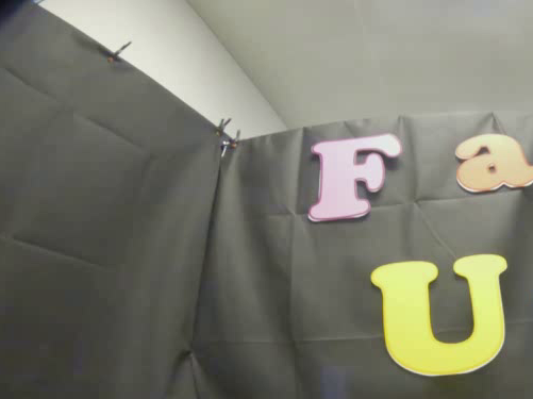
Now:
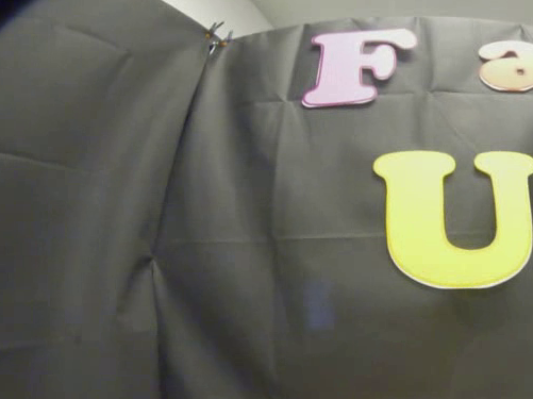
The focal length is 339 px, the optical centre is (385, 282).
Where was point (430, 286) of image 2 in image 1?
[422, 375]
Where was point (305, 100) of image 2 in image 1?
[311, 214]
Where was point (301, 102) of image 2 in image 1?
[307, 216]
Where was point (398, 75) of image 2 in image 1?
[387, 185]
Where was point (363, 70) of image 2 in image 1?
[357, 183]
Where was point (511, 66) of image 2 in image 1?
[483, 164]
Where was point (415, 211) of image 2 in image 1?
[406, 316]
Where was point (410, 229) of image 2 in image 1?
[403, 331]
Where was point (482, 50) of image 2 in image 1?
[458, 149]
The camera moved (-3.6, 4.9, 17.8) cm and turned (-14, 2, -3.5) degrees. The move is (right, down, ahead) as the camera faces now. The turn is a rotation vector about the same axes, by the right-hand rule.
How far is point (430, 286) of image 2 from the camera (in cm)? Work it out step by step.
Match in image 1: (422, 375)
Lens distortion: too large to triangulate
Estimated depth: about 70.7 cm
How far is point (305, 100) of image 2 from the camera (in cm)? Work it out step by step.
Match in image 1: (311, 214)
Lens distortion: too large to triangulate
Estimated depth: about 80.0 cm
